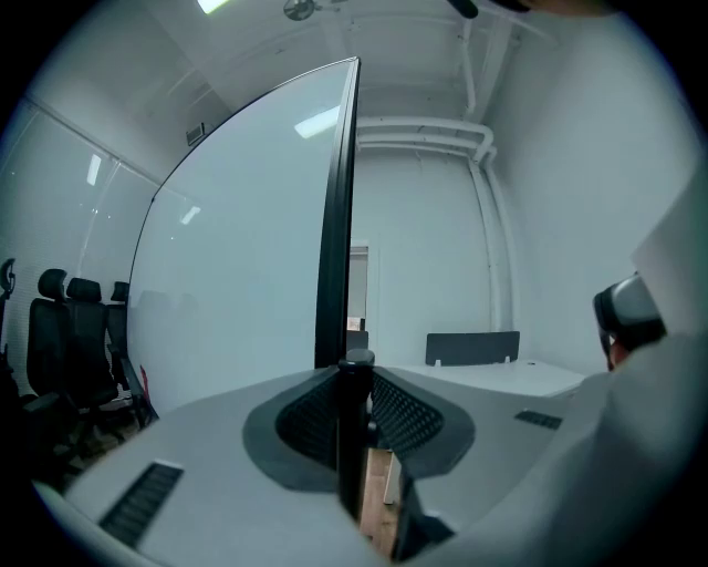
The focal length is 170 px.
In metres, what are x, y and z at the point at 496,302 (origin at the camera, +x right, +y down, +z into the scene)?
(1.176, 0.165, 1.146)

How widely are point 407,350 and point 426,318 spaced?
29.9cm

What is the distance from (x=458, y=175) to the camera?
1.40 metres

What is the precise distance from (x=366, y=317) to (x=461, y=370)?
0.82 m

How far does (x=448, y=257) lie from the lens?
4.289 ft

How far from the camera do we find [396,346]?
127.3 centimetres

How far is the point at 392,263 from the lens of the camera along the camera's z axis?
54.28 inches

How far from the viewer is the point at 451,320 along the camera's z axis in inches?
48.41

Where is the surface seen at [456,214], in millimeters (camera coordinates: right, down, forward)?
(938, -639, 1348)

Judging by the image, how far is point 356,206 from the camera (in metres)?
1.52

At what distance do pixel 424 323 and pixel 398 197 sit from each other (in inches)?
46.02

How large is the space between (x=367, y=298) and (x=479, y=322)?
3.187ft

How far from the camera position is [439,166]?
144.6 centimetres

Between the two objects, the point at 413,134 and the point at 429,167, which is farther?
the point at 429,167

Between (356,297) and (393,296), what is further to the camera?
(356,297)

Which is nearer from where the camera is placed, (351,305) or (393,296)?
(393,296)

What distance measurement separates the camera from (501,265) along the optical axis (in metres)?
1.21
